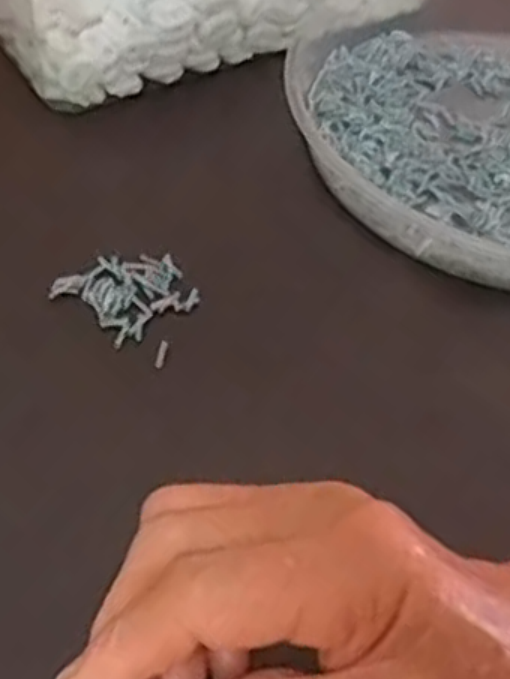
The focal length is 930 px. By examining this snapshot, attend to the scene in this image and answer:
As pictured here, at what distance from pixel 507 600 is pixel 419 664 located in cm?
3.3

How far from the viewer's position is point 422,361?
39.4 cm

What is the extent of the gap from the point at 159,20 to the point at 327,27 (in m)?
0.112

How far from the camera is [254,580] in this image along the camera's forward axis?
214mm

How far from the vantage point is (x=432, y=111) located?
495 mm

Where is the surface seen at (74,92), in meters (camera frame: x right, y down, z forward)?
(-0.093, -0.128, 0.465)

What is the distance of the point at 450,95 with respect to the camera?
50.8 cm

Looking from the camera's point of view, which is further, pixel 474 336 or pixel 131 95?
pixel 131 95

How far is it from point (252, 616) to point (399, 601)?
3.3 cm

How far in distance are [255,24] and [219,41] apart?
2.4cm

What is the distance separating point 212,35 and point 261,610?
351 mm

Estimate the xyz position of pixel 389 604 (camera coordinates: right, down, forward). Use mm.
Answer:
(29, 58, 212)

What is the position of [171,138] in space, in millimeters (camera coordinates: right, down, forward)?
(-43, -103, 465)

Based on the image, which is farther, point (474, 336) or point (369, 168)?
point (369, 168)

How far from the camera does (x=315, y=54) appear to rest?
1.724ft

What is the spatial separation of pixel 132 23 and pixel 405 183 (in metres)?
0.160

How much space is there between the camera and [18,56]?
47.7 cm

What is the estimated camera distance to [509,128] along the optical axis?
48.6cm

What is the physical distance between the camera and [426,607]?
0.214m

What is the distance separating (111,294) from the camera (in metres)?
0.391
